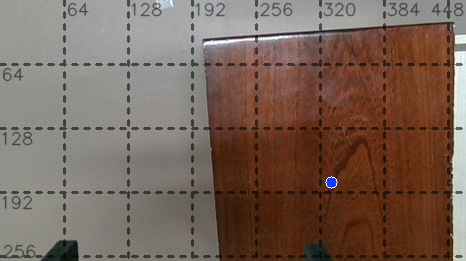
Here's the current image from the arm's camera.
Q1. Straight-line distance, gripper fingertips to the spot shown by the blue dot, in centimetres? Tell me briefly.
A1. approx 27.0 cm

